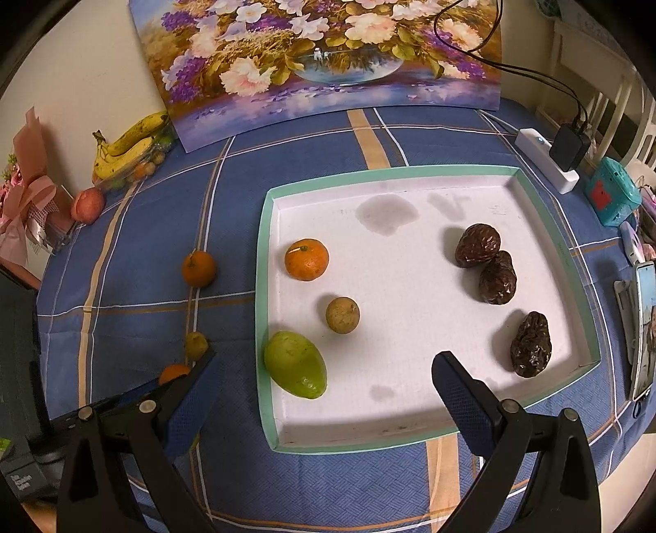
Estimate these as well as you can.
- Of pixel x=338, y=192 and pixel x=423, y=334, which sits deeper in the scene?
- Pixel x=338, y=192 is more distant.
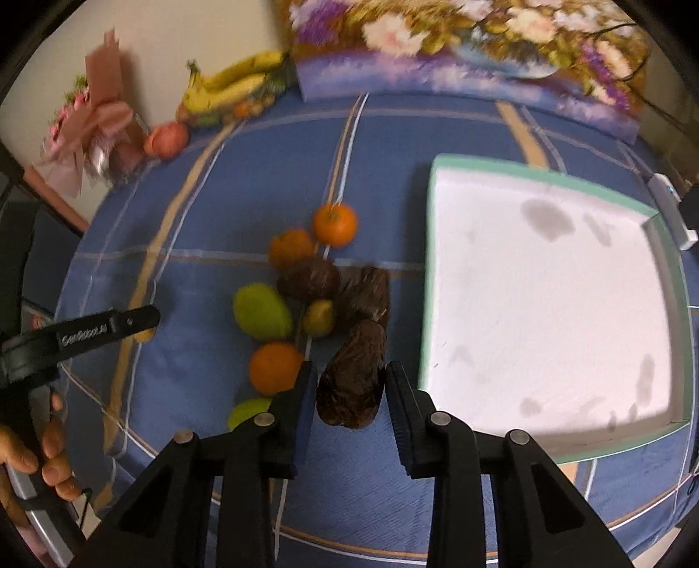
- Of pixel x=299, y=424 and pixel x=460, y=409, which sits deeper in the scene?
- Pixel x=460, y=409 is more distant.
